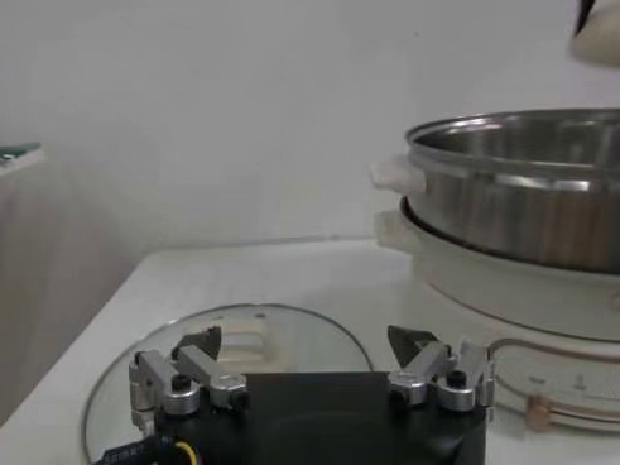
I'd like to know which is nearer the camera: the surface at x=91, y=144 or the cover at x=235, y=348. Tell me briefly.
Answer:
Going with the cover at x=235, y=348.
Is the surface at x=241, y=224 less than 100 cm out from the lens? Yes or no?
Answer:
Yes.
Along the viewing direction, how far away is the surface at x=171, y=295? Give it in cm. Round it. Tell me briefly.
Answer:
Roughly 61 cm.
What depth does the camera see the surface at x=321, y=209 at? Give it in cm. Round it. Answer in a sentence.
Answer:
That's 74 cm.
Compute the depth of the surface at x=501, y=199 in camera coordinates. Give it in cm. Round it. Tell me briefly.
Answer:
Close to 31 cm.
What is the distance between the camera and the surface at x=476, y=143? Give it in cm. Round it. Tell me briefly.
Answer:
About 51 cm from the camera.
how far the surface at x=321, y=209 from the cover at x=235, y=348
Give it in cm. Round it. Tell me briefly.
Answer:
approx 39 cm
